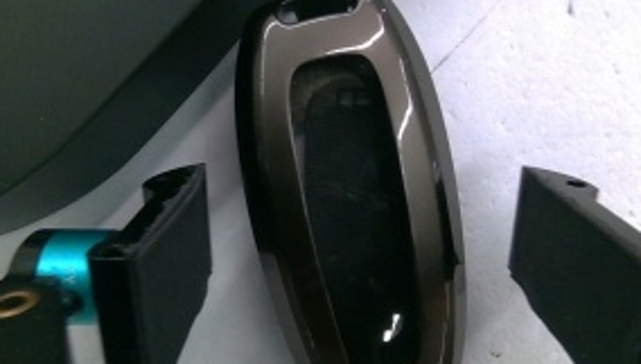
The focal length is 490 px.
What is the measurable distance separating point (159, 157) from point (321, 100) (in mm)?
46

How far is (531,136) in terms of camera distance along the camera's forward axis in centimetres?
11.5

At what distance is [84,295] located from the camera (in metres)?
0.07

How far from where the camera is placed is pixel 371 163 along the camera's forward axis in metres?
0.09

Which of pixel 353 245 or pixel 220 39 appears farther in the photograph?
pixel 220 39

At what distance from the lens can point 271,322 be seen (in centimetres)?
11.3

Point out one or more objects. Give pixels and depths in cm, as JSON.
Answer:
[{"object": "glossy dark key fob", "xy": [348, 231], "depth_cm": 8.4}, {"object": "black oval tray", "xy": [5, 73], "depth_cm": 11.5}]

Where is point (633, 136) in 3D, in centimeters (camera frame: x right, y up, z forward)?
(7.3, 1.1, 11.5)

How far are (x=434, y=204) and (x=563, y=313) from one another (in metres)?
0.03

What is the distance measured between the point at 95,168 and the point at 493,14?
9.7 cm

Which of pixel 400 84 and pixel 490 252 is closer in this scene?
pixel 400 84

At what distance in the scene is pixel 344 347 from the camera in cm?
9.3

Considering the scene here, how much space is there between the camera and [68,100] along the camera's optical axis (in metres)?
0.12

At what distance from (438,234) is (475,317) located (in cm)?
3.2

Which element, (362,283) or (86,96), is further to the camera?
(86,96)

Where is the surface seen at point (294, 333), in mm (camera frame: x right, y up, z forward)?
(-5, -28, 91)

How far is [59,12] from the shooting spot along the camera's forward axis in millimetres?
115

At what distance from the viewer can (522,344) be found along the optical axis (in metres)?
0.11
